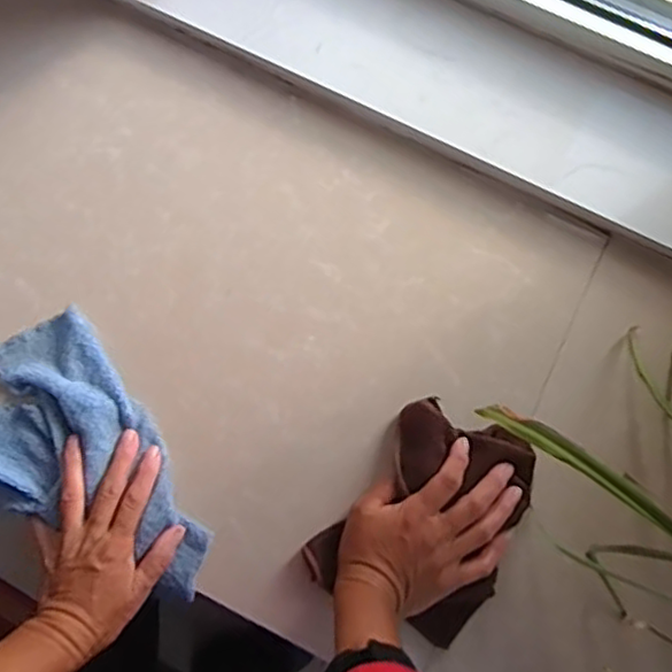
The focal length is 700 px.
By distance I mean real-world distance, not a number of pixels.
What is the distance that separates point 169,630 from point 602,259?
96.6cm

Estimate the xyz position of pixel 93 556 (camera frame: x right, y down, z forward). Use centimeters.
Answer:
(-18.9, 17.1, 56.5)

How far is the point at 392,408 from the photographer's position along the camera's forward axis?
2.006 ft

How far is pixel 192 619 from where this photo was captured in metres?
1.238

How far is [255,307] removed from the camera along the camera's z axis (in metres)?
0.624

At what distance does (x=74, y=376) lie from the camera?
59.9cm

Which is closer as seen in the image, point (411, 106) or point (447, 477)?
point (447, 477)

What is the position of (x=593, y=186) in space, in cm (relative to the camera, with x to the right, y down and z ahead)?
(22.8, -13.3, 60.9)

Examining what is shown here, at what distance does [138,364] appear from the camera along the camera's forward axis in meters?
0.617

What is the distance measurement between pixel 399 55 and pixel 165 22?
230 mm

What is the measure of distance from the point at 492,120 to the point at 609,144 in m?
0.106

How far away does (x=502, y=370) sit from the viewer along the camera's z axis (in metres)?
0.613

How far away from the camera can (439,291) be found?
2.042 ft

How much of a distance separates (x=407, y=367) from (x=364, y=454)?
83 millimetres

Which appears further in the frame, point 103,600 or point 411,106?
point 411,106

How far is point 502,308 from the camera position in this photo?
0.617 meters

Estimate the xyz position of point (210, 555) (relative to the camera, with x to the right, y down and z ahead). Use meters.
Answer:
(-0.103, 0.180, 0.597)

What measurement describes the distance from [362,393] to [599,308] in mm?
220

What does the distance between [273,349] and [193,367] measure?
0.072 meters

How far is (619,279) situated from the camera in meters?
0.614

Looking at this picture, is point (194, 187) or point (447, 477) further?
point (194, 187)
